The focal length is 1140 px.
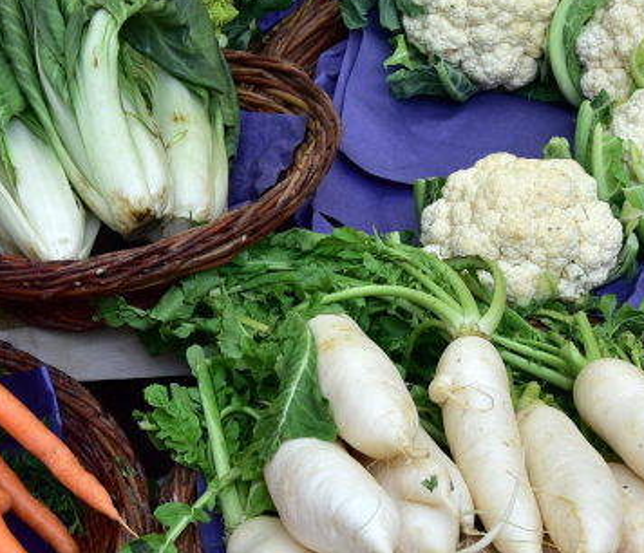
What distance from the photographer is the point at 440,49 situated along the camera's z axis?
2629 mm

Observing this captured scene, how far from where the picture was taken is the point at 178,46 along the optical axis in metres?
2.14

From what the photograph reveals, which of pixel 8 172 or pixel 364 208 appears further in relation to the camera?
pixel 364 208

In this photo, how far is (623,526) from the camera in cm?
173

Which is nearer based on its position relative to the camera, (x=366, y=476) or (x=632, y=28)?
(x=366, y=476)

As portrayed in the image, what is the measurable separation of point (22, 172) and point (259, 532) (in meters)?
0.80

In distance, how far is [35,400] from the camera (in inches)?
75.1

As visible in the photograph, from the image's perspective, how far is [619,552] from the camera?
1.72 metres

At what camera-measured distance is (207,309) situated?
2.03 m

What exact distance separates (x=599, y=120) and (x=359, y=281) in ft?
2.66

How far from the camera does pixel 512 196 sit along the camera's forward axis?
2.19 m

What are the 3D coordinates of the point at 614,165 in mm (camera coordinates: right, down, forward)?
(584, -226, 2381)

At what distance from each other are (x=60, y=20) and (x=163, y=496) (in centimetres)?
89

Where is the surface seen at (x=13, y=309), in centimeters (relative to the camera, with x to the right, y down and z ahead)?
(-59, 6, 214)

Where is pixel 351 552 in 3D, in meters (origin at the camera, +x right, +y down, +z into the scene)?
(0.04, 0.36, 1.53)

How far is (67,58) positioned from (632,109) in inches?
46.0

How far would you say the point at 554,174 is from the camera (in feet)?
7.29

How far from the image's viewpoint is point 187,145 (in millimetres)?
2119

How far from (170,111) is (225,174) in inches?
6.3

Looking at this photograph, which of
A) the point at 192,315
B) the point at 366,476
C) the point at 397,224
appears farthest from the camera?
the point at 397,224

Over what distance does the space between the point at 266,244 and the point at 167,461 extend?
18.6 inches

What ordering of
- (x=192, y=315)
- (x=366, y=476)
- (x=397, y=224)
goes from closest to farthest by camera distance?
(x=366, y=476) < (x=192, y=315) < (x=397, y=224)

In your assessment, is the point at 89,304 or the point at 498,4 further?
the point at 498,4
